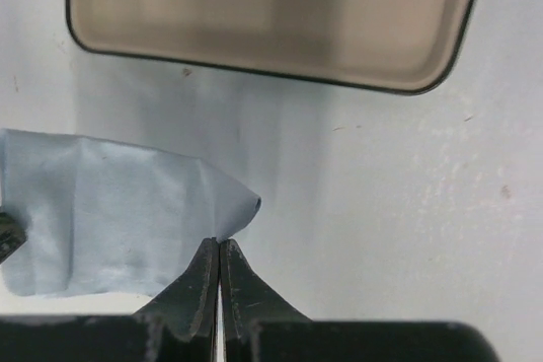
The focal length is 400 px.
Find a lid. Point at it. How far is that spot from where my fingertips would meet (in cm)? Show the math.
Where the fingertips would meet: at (220, 248), depth ≈ 14.9 cm
Lid: at (366, 22), depth ≈ 15.2 cm
Ahead = object depth − fingertip depth = 15.2 − 14.9 = 0.3 cm
Right of the fingertips ≈ 5.6 cm
Down from the fingertips ≈ -8.7 cm
Distance = √(ahead² + right² + down²) = √(0.3² + 5.6² + (-8.7)²) = 10.4 cm
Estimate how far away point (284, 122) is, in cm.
17.6
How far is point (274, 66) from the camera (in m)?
0.169
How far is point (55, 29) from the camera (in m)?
0.200
